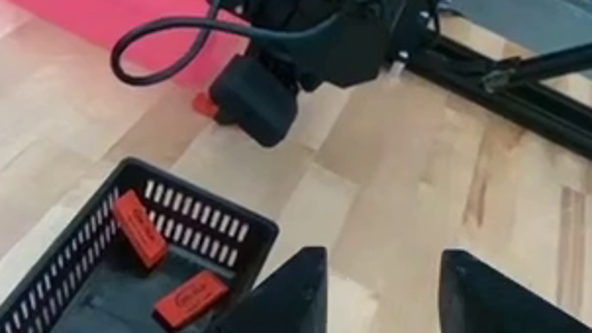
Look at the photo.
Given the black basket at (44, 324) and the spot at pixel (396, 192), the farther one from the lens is the spot at pixel (396, 192).
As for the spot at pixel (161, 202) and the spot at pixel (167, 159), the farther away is the spot at pixel (167, 159).
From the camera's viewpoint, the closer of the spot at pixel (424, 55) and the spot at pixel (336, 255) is the spot at pixel (336, 255).
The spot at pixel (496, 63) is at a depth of 69.8cm.
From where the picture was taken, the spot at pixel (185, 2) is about 67.1cm away.
